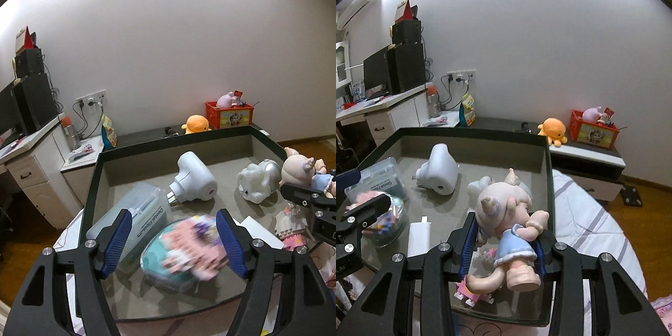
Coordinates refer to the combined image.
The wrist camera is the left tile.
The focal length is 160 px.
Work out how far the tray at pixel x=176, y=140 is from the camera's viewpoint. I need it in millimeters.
257 mm
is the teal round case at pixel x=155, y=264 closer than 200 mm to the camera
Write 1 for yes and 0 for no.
1
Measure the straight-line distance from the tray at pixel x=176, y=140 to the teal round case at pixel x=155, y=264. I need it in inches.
7.5 in
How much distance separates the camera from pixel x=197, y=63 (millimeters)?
982 mm
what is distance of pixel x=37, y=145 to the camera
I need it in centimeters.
66.5 cm
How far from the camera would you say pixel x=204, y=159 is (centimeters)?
27.7 cm
